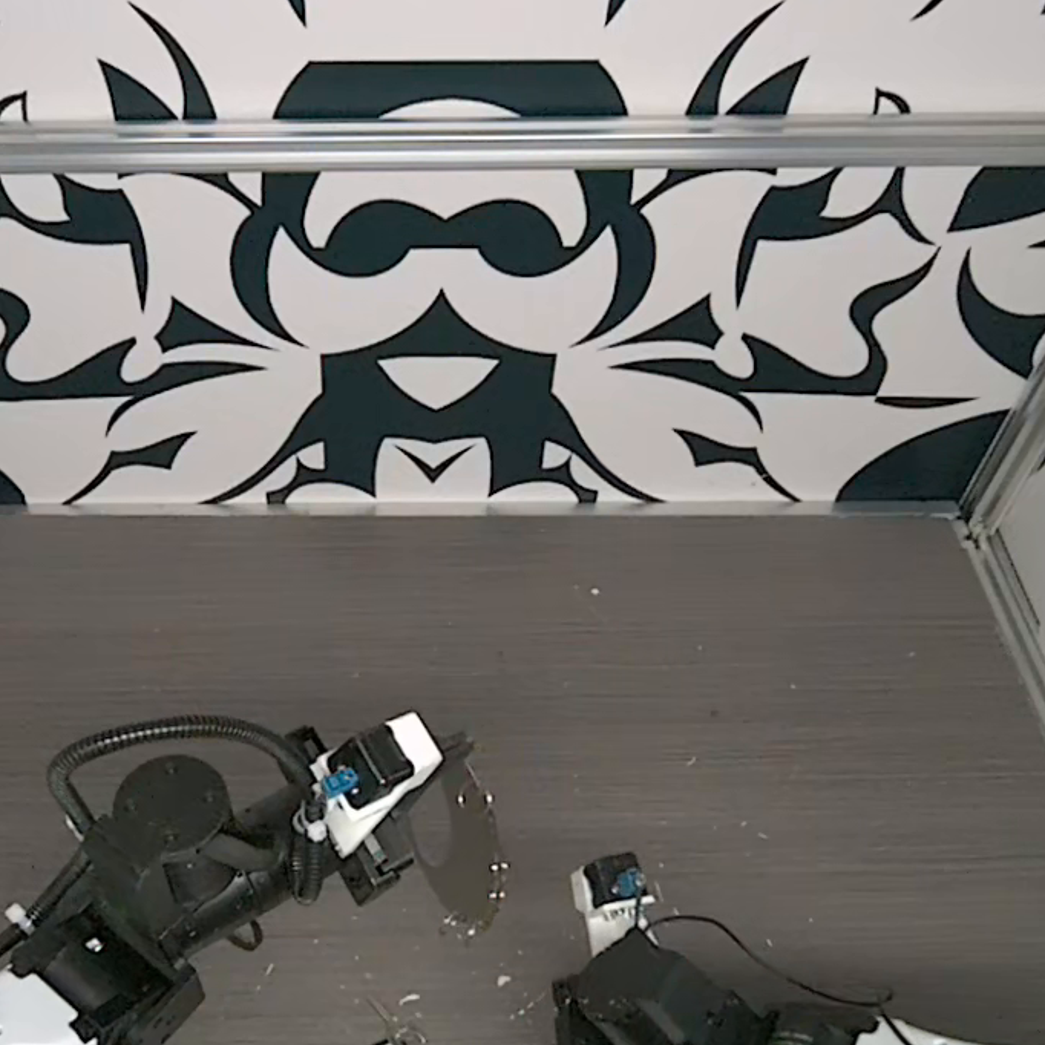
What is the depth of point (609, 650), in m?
1.132
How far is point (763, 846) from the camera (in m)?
0.987
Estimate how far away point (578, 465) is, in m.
1.249
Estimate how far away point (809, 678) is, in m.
1.113
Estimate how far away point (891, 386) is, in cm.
117.3
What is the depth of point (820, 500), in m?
1.295
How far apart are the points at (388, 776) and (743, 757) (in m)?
0.581
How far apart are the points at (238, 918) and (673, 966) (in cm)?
24.2
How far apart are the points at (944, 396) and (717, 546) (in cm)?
26.9
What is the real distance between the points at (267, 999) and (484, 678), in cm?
37.2
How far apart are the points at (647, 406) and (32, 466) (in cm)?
65.1
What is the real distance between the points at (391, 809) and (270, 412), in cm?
67.1
